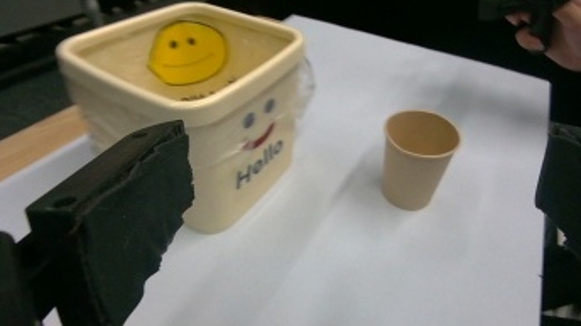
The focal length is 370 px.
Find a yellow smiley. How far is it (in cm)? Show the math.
Location: (188, 53)
Opposite edges: (151, 52), (225, 52)
Apparent span = 225 − 151 = 74 px
True span ≈ 7.5 cm
Distance = focal length × true span ÷ apparent span = 370 × 7.5 ÷ 74 = 37.5 cm
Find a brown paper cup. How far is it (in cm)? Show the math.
Location: (423, 134)
Opposite edges: (388, 200), (433, 113)
Apparent span = √((433 − 388)² + (200 − 113)²) = 98 px
True span ≈ 10.0 cm
Distance = focal length × true span ÷ apparent span = 370 × 10.0 ÷ 98 = 37.8 cm
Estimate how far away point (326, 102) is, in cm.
52.2
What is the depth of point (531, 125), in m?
0.511
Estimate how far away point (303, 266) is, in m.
0.316
